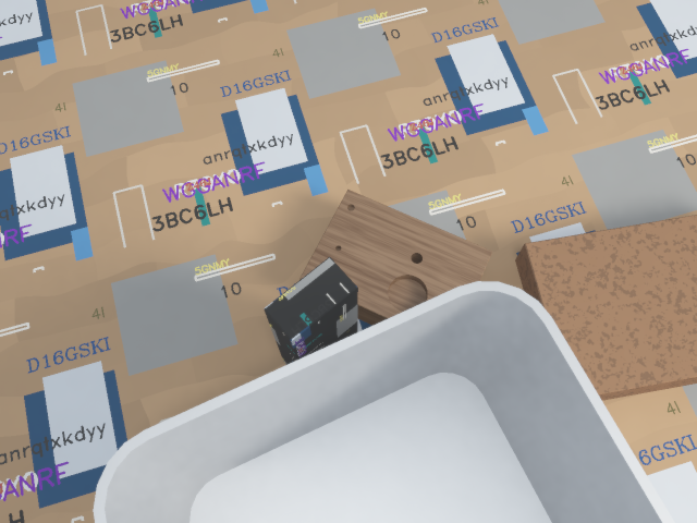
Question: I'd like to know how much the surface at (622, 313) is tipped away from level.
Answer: 0°

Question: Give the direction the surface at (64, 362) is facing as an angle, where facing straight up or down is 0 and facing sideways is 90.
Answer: 0°

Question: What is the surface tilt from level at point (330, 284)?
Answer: 0°

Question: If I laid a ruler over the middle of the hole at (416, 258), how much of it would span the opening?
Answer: 9 mm

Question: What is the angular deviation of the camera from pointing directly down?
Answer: 22°

